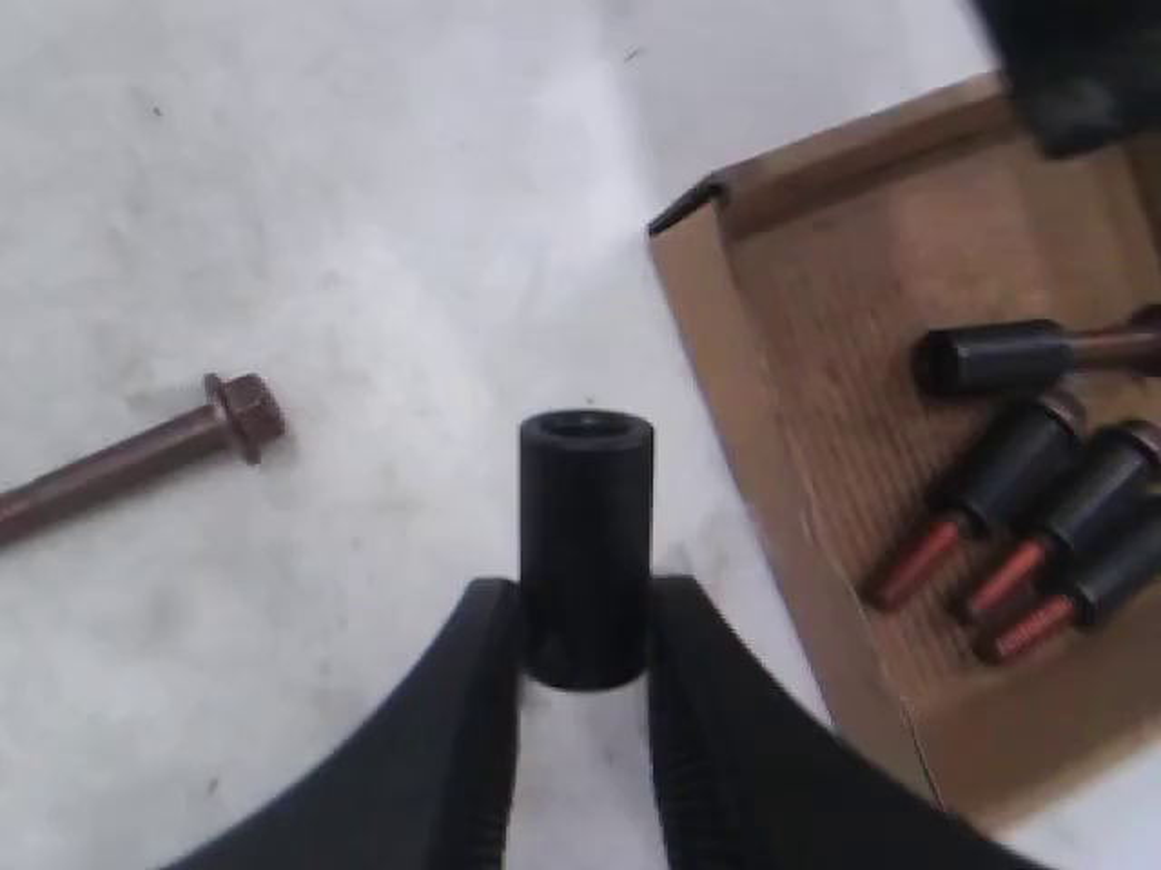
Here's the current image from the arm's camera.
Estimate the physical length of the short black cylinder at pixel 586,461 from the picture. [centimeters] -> 3.6 cm.
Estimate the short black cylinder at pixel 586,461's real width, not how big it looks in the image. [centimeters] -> 1.7 cm.
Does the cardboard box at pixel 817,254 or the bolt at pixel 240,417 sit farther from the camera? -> The cardboard box.
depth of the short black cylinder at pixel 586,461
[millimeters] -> 107 mm.
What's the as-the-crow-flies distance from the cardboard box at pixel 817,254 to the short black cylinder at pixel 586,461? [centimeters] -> 14.1 cm.
